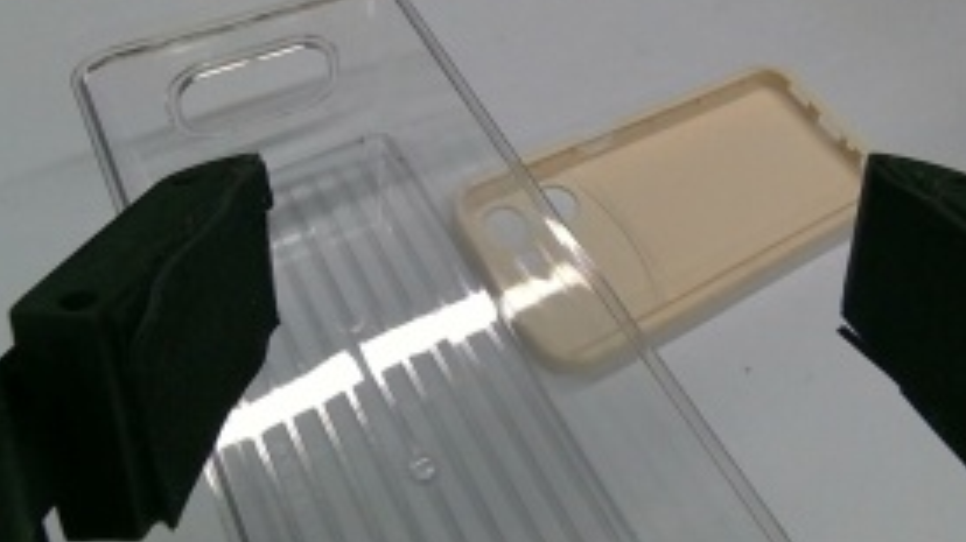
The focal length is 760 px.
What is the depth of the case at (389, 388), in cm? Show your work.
Physical size ≈ 14.3 cm
Endpoints: (221, 507), (582, 254)
Size in pixels = √((582 - 221)² + (507 - 254)²) = 441 px
Depth = focal length × physical size / size in pixels = 760 × 14.3 / 441 = 24.6 cm
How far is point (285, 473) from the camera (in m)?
0.22
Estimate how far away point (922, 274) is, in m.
0.09
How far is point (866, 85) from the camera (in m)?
0.35
